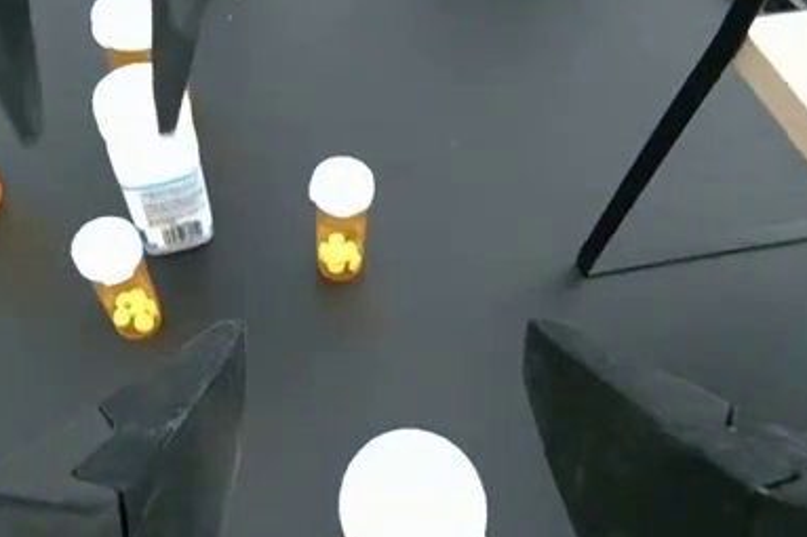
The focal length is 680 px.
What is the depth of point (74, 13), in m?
0.447
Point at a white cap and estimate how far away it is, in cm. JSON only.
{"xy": [411, 489], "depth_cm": 20.9}
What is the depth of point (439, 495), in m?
0.207
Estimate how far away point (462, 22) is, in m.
0.443
